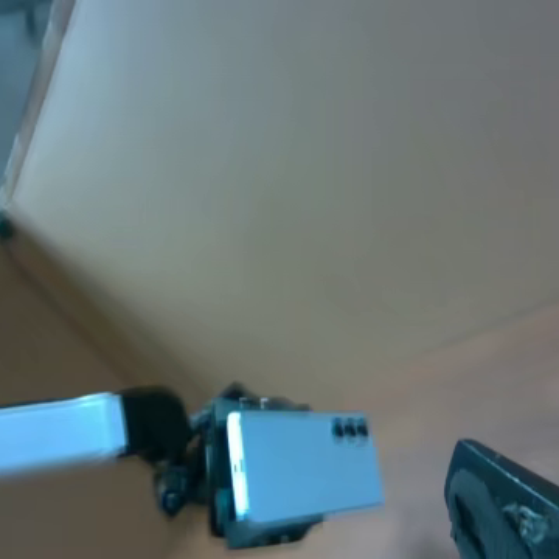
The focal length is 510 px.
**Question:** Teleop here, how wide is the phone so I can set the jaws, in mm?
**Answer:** 69

